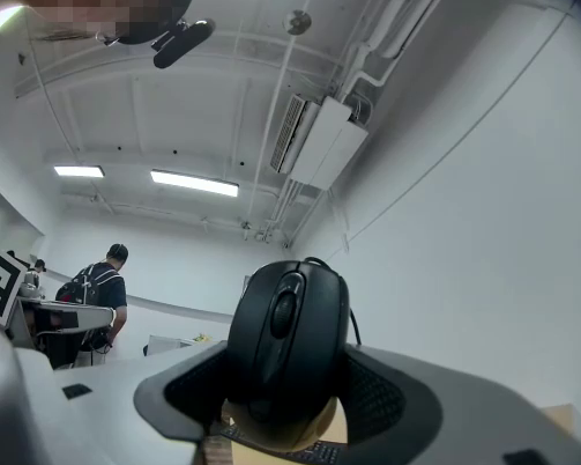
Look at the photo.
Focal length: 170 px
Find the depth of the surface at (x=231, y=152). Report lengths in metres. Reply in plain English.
It's roughly 2.29 m from the lens.
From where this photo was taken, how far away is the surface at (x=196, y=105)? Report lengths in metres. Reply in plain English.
Somewhere near 1.75 m.
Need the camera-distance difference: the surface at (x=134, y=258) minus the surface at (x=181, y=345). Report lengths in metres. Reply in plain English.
By about 1.05 m.
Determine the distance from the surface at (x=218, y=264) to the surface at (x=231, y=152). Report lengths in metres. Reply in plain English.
Around 1.90 m, point to point.
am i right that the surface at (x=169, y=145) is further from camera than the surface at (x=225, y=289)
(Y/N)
N
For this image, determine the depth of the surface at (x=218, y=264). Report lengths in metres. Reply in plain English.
2.97 m from the camera.
